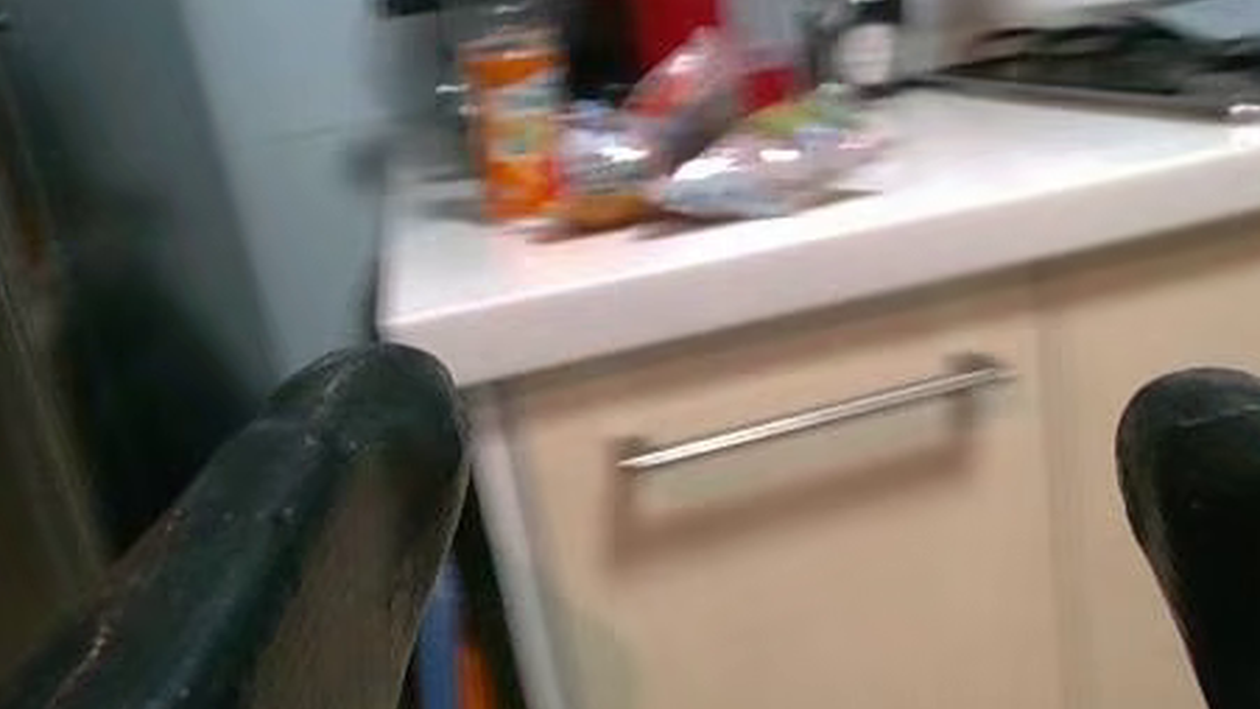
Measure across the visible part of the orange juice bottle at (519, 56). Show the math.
Real size ≈ 6.0 cm
Endpoints: (463, 69), (561, 48)
Apparent size = √((561 - 463)² + (69 - 48)²) = 100 px
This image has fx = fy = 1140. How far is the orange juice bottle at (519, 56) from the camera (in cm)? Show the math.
Depth = focal length · real size / apparent size = 1140 · 6.0 / 100 = 68.4 cm
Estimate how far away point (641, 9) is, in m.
0.841
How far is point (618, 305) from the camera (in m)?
0.510
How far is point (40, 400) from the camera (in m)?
0.427
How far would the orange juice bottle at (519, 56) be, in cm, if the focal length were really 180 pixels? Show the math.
Depth = focal length · real size / apparent size = 180 · 6.0 / 100 = 10.8 cm
